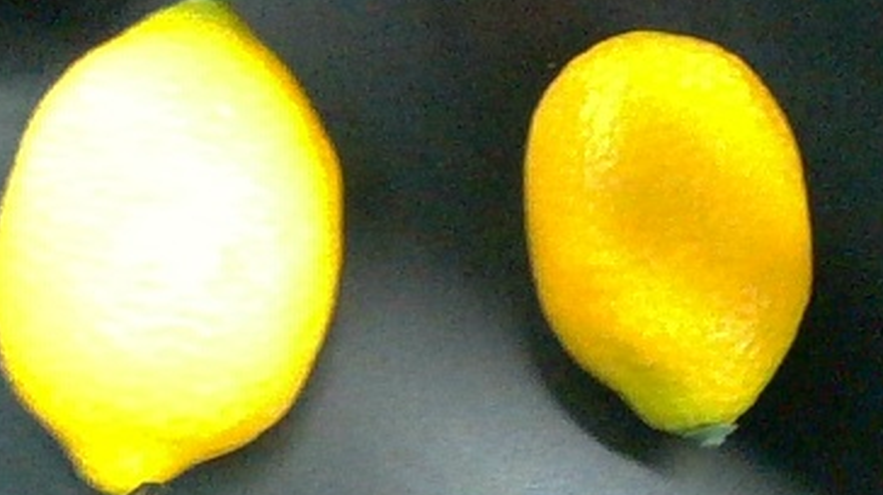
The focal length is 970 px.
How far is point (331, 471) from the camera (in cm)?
20.1
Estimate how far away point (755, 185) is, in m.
0.177
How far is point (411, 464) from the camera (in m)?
0.202
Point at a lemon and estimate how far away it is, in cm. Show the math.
Pixel: (168, 234)
Endpoints: (61, 76), (267, 425)
Size in the image = √((267 - 61)² + (425 - 76)²) = 405 px
Actual size ≈ 7.1 cm
Depth = focal length × actual size / size in the image = 970 × 7.1 / 405 = 17.0 cm
